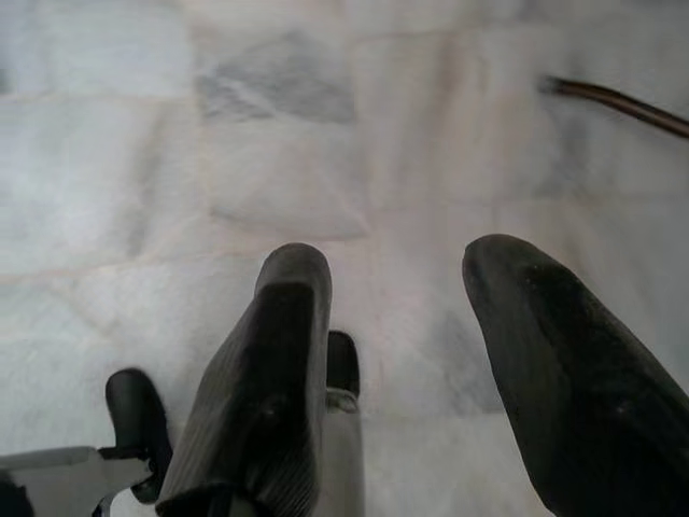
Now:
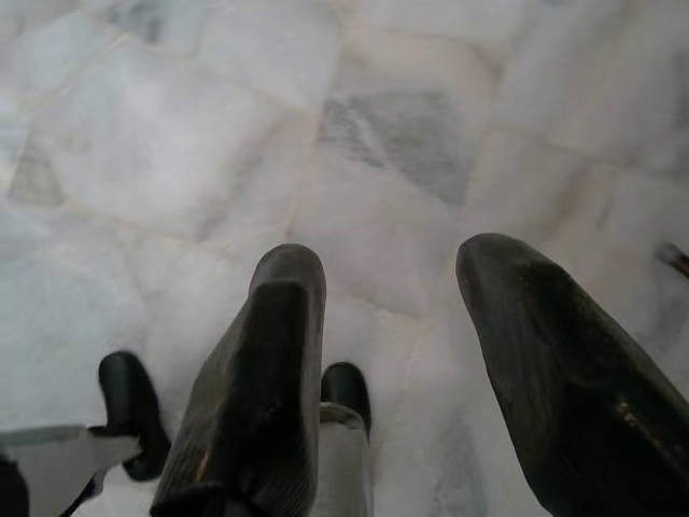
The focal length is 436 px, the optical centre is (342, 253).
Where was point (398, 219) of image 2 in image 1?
[307, 156]
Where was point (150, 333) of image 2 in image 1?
[124, 363]
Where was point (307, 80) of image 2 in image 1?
[169, 68]
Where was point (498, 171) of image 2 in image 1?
[376, 77]
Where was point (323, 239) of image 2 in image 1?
[247, 204]
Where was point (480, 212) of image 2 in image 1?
[376, 119]
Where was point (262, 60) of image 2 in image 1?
[118, 68]
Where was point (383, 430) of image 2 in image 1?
[377, 348]
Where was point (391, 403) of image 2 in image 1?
[373, 321]
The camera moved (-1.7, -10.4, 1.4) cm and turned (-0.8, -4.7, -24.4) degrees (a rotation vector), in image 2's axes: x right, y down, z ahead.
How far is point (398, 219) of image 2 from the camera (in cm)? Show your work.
In image 1: (307, 156)
Lens distortion: small
Corrected for the turn = (307, 156) rotated by (0.8, 4.7, 24.4) degrees = (386, 151)
Shift in y = 151 - 219 = -68 px
Pixels from centre = 151 - 253 = -102 px
Depth = (focal length × move down - pixels from centre × move ahead) / shift = (436 × (-10.4) - (-102) × 1.4) / (-68) = (-4534.4 - (-142.8)) / (-68) = -4391.6 / (-68) = 64.6 cm
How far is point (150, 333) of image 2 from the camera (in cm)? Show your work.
In image 1: (124, 363)
Lens distortion: small
Corrected for the turn = (124, 363) rotated by (0.8, 4.7, 24.4) degrees = (143, 264)
Shift in y = 264 - 333 = -69 px
Pixels from centre = 264 - 253 = 11 px
Depth = (focal length × move down - pixels from centre × move ahead) / shift = (436 × (-10.4) - 11 × 1.4) / (-69) = (-4534.4 - 15.4) / (-69) = -4549.8 / (-69) = 65.9 cm
